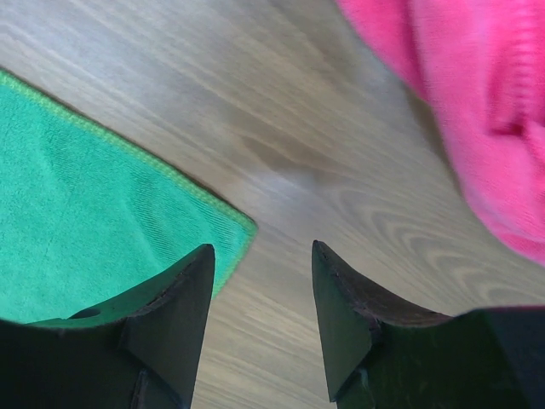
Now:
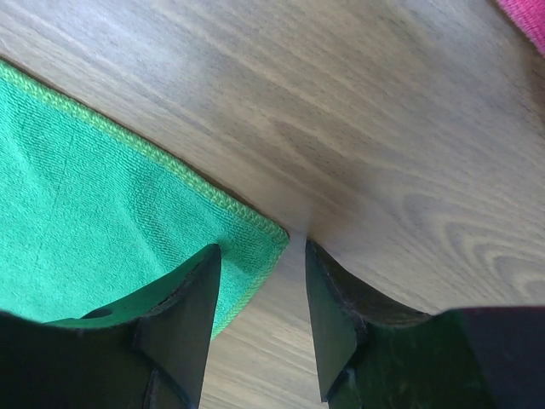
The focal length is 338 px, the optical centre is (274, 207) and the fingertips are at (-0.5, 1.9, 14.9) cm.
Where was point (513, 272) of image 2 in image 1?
[425, 250]
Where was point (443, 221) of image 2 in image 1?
[370, 211]
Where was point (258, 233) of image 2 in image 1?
[233, 223]
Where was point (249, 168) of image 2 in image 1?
[225, 172]
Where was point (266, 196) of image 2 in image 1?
[238, 193]
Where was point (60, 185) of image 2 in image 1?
[74, 187]
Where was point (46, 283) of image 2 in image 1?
[51, 273]
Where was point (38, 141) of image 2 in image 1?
[61, 152]
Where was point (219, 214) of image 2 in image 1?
[202, 207]
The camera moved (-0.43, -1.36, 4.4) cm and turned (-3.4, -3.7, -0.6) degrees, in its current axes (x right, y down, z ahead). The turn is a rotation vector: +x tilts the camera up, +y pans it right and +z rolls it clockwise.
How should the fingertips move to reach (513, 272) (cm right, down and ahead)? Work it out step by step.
In image 1: (425, 250)
Lens distortion: small
With the camera's turn undone = (425, 250) rotated by (3.4, 3.7, 0.6) degrees = (451, 233)
Shift in x = 451 - 513 = -62 px
Pixels from centre = 451 - 274 = 177 px
Depth = (focal length * move right - pixels from centre * move ahead) / shift = (338 * (-0.43) - 177 * 4.4) / (-62) = (-145.34 - 778.8) / (-62) = -924.14 / (-62) = 14.9 cm
Right of the camera ~ 10.7 cm
Down from the camera ~ 2.9 cm
Offset = (right, down, depth) - fingertips = (10.7, 2.9, 14.9) - (-0.5, 1.9, 14.9) = (11.2, 1.0, 0.0) cm
If I closed now, would that point be between the fingertips? no
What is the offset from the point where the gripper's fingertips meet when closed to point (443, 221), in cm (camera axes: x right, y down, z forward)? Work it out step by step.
In image 1: (370, 211)
Lens distortion: small
With the camera's turn undone = (370, 211) rotated by (3.4, 3.7, 0.6) degrees = (394, 192)
Shift in x = 394 - 443 = -49 px
Pixels from centre = 394 - 274 = 120 px
Depth = (focal length * move right - pixels from centre * move ahead) / shift = (338 * (-0.43) - 120 * 4.4) / (-49) = (-145.34 - 528) / (-49) = -673.34 / (-49) = 13.7 cm
Right of the camera = (x - centre x) * depth / focal length = (443 - 274) * 13.7 / 338 = 6.8 cm
Down from the camera = (y - centre y) * depth / focal length = (221 - 207) * 13.7 / 338 = 0.6 cm
Offset = (right, down, depth) - fingertips = (6.8, 0.6, 13.7) - (-0.5, 1.9, 14.9) = (7.3, -1.3, -1.2) cm
If I closed now, would that point be between the fingertips? no
